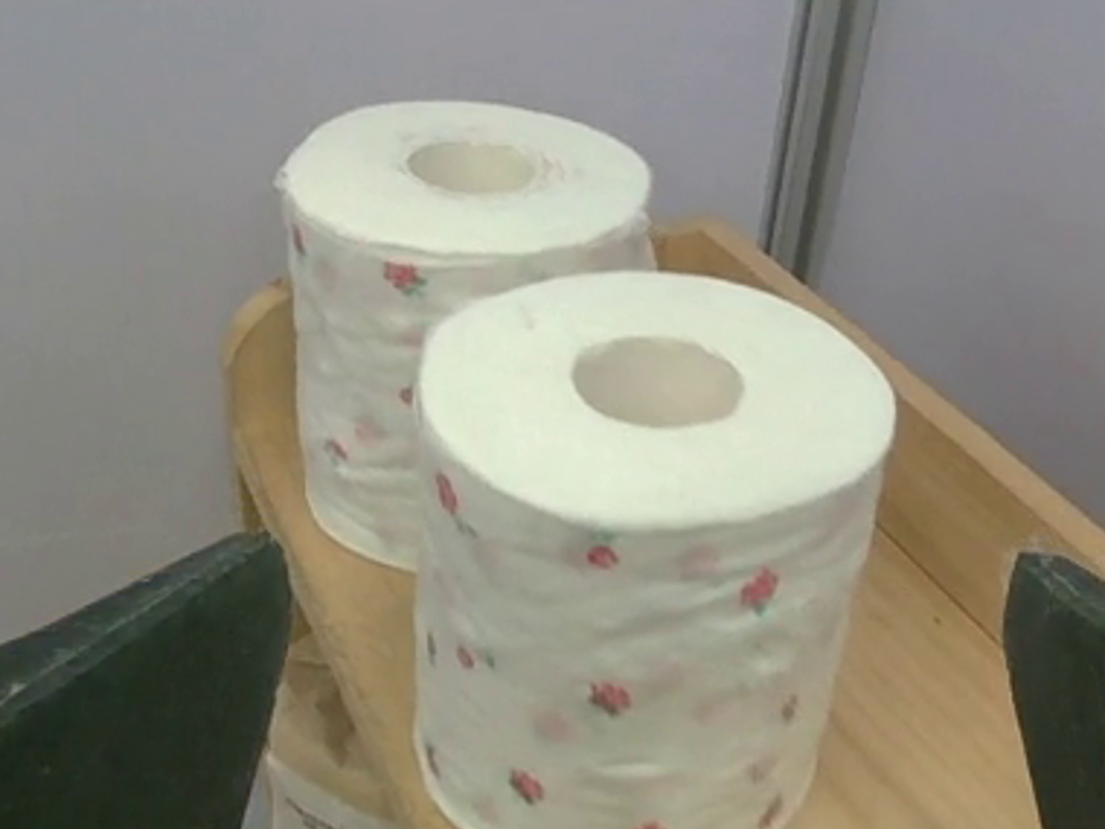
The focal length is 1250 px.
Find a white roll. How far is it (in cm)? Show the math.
Pixel: (655, 411)
Edges: (423, 575), (853, 581)
Size in pixels = √((853 - 423)² + (581 - 575)²) = 430 px
Actual size ≈ 9.6 cm
Distance = focal length × actual size / size in pixels = 1250 × 9.6 / 430 = 27.9 cm
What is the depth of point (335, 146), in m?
0.37
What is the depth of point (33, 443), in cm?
63.2
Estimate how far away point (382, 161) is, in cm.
36.3
